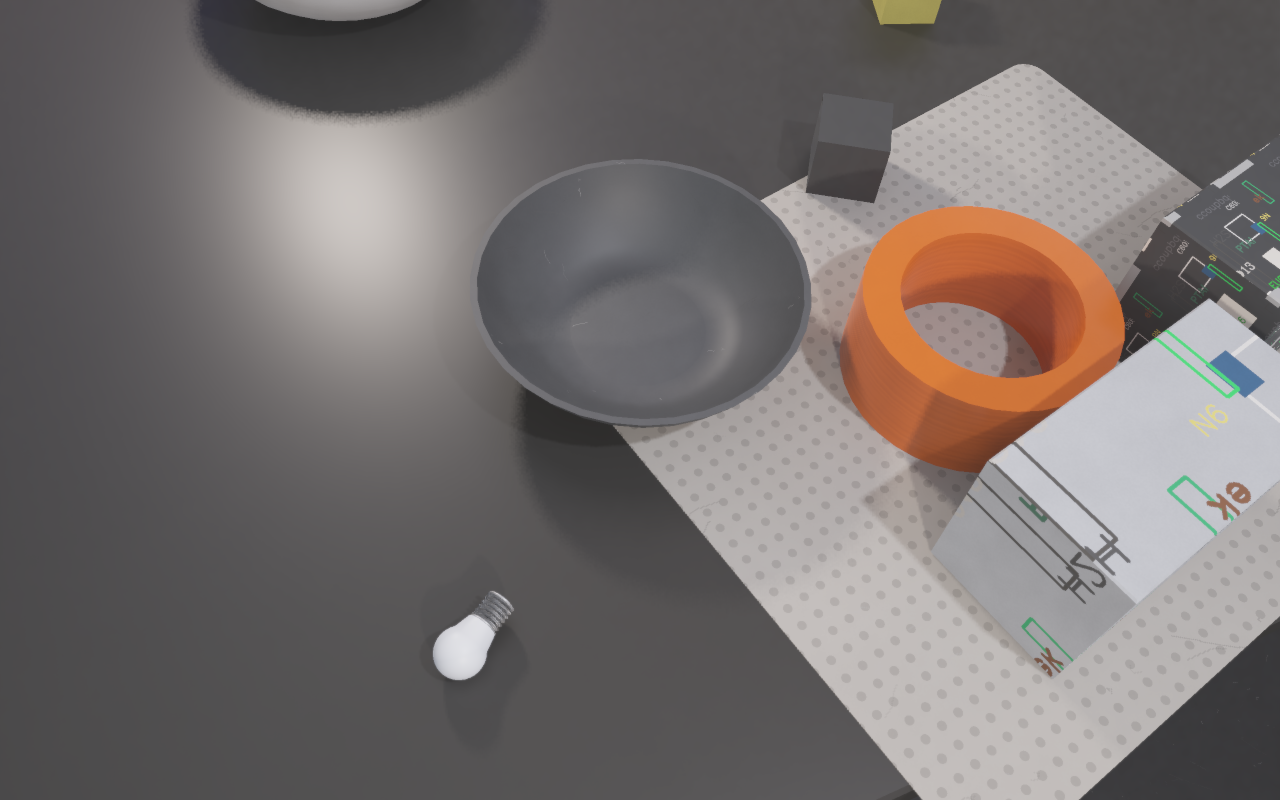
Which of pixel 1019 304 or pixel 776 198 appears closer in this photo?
pixel 1019 304

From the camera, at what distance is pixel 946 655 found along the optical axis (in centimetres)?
40.5

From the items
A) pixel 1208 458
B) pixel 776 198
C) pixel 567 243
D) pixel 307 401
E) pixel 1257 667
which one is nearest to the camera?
pixel 1208 458

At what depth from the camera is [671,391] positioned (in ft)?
1.51

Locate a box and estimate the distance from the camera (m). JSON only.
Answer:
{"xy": [1120, 486], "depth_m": 0.363}

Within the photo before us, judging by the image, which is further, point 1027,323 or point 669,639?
point 1027,323

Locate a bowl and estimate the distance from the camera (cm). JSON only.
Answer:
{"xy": [640, 292], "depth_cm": 49.0}

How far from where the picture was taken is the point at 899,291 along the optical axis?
440 millimetres

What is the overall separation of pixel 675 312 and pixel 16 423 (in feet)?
0.93

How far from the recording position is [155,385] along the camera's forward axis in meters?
0.46

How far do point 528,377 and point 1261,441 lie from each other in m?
0.27

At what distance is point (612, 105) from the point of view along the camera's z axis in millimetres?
565

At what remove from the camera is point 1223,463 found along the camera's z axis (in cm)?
36.9

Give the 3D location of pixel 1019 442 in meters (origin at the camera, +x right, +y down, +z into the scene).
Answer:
(0.132, 0.015, 0.371)

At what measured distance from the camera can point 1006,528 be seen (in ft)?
1.24

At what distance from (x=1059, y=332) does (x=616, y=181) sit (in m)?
0.21

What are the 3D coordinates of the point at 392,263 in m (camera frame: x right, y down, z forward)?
(-0.116, -0.064, 0.499)

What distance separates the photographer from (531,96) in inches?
22.29

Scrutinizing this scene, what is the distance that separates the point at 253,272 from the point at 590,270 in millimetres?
156
